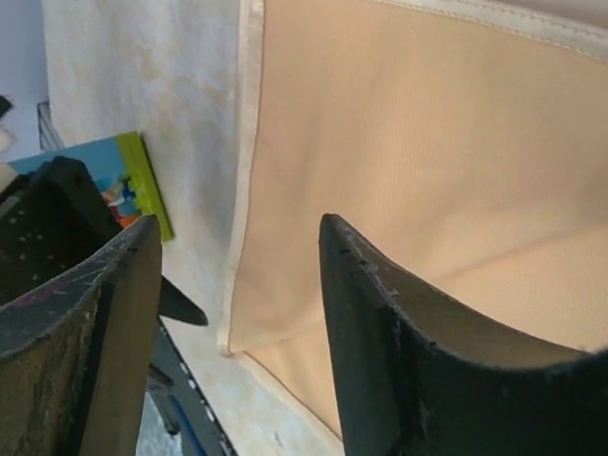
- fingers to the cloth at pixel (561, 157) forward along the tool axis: 2.4 cm.
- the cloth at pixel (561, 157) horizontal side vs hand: Right.
